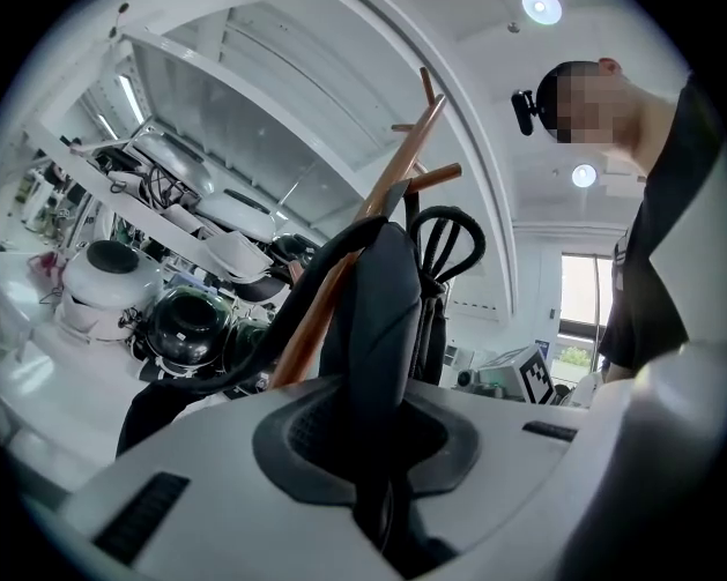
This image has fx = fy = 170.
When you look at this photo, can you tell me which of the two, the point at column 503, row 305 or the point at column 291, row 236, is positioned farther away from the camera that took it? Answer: the point at column 503, row 305
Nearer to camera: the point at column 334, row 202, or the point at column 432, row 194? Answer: the point at column 334, row 202
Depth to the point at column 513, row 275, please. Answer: 2.18 m
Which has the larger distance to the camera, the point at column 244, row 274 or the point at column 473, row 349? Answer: the point at column 473, row 349
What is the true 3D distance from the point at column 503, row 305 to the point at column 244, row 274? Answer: 3.53 m
